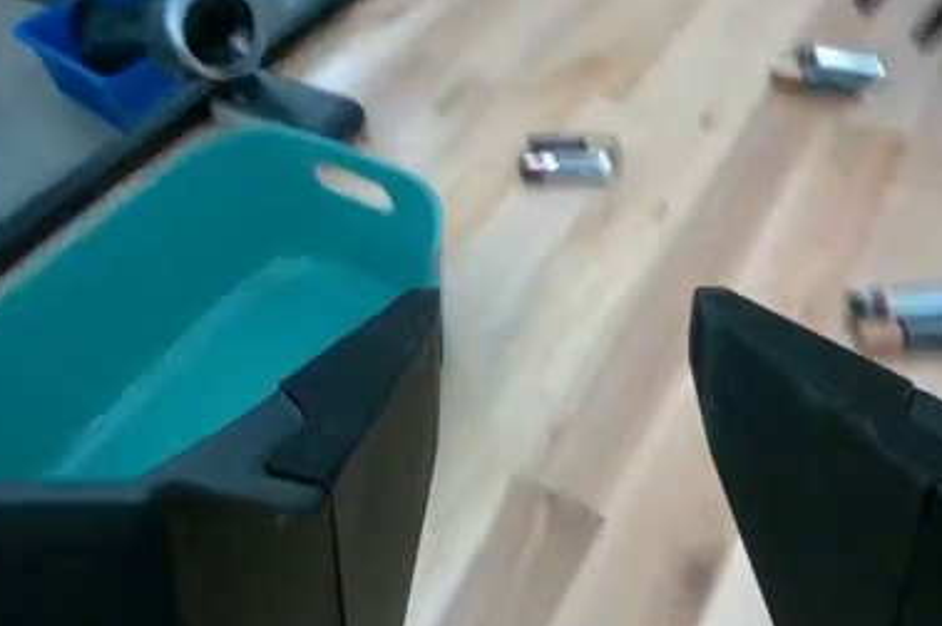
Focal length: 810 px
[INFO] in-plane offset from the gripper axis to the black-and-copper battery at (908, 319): right by 0.16 metres, down by 0.10 metres
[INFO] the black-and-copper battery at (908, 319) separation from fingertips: 0.27 metres
